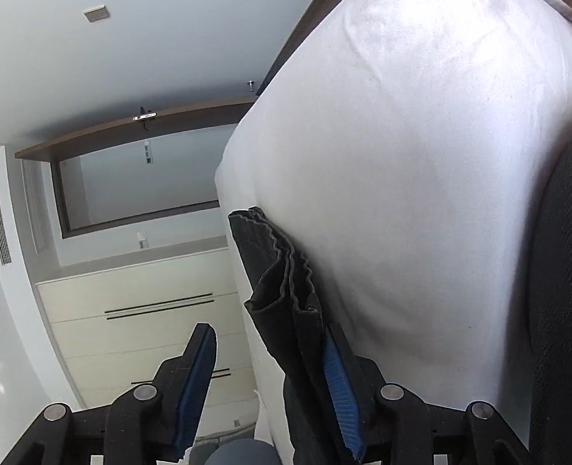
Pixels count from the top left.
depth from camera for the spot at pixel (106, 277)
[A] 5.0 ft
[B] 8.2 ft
[B]
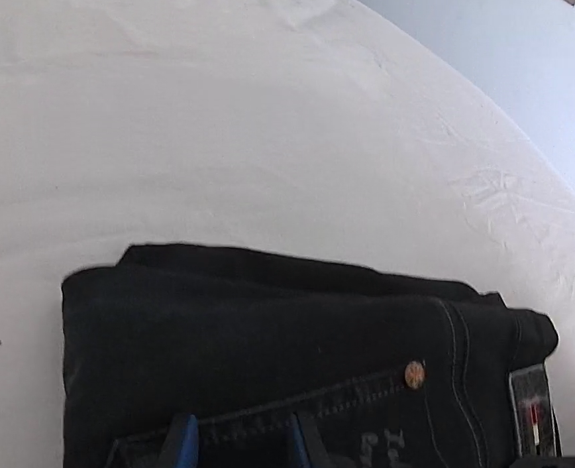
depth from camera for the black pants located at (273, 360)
0.4 ft
